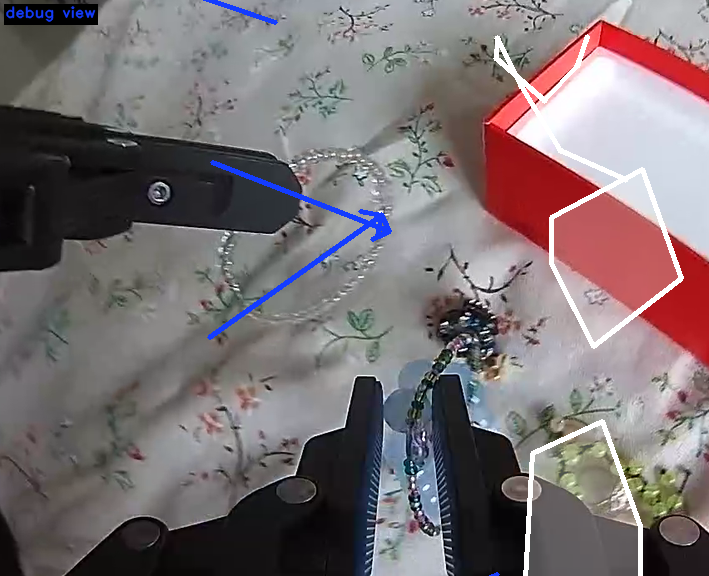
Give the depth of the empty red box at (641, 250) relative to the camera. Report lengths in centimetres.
16 centimeters
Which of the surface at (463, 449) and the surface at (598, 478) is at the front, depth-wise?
the surface at (463, 449)
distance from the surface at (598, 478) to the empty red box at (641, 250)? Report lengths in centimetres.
8 centimeters
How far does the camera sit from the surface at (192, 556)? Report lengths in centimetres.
7 centimeters
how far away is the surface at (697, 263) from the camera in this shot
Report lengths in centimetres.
14 centimeters
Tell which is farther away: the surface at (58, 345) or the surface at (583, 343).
the surface at (58, 345)
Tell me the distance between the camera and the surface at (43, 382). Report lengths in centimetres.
23 centimeters
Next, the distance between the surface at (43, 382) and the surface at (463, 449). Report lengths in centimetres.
23 centimeters
